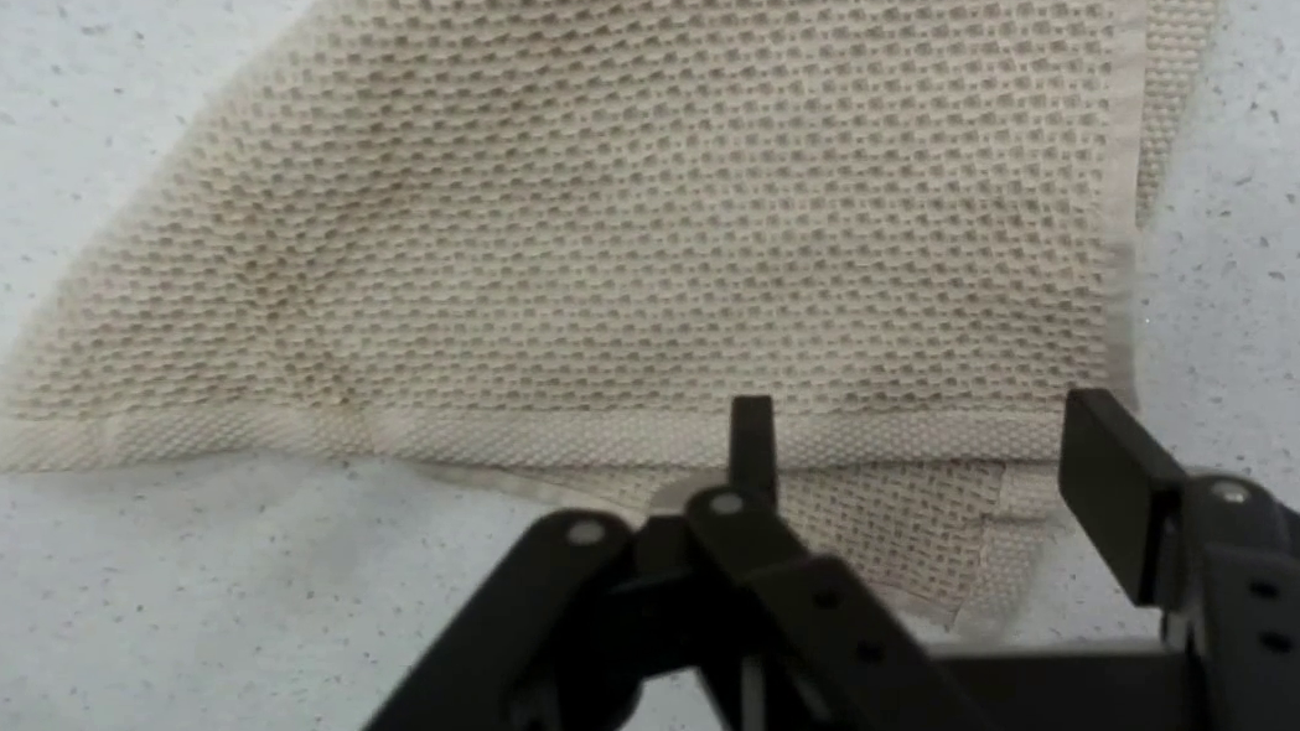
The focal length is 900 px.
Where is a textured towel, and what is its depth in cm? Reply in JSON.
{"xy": [646, 164], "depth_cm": 23.2}
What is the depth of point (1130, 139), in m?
0.218
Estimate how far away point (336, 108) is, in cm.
21.7
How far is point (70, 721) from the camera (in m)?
0.329
